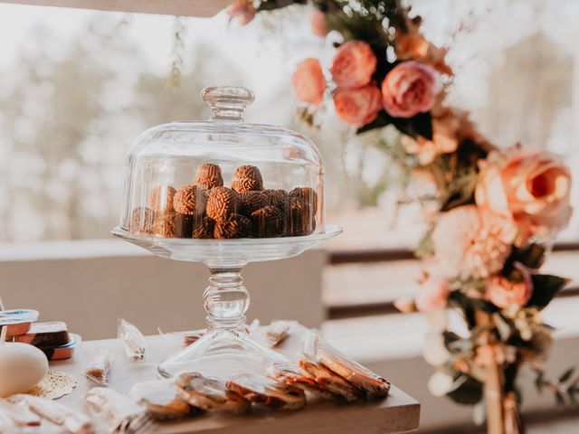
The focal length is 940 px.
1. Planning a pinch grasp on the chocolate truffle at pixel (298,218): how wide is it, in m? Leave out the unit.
0.033
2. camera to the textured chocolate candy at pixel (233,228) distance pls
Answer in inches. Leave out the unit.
41.6
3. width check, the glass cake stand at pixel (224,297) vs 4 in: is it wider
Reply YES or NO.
YES.
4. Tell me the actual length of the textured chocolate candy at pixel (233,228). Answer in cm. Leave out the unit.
4.3
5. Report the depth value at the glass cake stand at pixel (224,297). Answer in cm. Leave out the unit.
115.9
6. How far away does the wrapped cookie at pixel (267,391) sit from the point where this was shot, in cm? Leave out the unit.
102.4
